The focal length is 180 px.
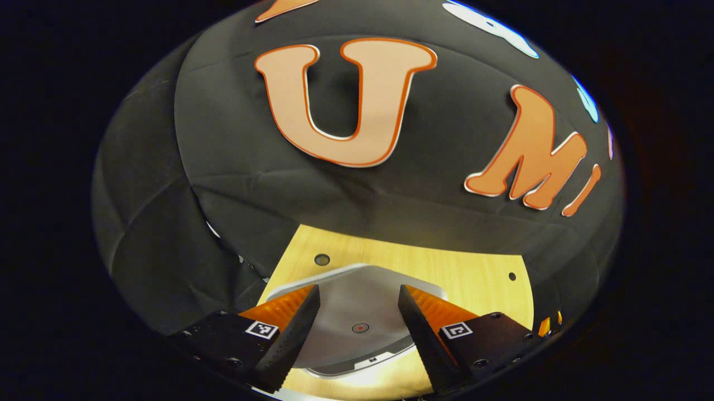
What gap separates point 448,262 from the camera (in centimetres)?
64.9

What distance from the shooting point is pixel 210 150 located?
13.83 inches

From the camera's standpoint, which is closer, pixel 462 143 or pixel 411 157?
pixel 462 143

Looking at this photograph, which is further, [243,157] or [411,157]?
[243,157]

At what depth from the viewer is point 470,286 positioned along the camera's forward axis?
552 millimetres

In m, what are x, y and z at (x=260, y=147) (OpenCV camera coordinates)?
(-0.236, -0.156, 0.377)

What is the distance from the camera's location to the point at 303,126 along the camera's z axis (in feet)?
1.07

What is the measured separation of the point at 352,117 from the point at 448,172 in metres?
0.23

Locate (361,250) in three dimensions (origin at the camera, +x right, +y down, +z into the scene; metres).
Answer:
(0.021, 0.204, 0.662)

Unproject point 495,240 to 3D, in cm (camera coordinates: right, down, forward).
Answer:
(52.3, 15.8, 50.9)

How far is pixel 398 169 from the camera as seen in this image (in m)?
0.36

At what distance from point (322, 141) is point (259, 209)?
1.235ft

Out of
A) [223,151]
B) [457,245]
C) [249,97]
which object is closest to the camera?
[249,97]

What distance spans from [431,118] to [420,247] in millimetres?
595

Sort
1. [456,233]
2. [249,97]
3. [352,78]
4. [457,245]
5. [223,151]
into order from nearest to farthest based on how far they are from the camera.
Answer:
[352,78]
[249,97]
[223,151]
[456,233]
[457,245]

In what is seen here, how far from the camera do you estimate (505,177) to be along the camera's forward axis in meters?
0.29

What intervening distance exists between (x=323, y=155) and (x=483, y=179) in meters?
0.36

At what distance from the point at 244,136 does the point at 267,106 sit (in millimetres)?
112

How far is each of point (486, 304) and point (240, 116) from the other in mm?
1090

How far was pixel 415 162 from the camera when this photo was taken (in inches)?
13.32

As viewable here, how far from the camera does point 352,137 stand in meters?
0.32

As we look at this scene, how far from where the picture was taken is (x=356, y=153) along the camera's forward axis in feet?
1.15
